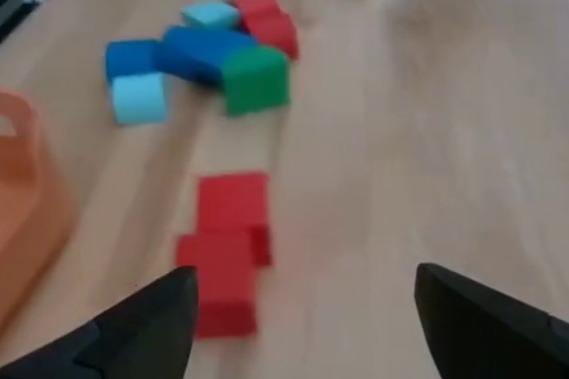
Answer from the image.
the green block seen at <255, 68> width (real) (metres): 0.037
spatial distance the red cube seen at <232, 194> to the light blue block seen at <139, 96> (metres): 0.111
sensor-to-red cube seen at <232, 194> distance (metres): 0.171
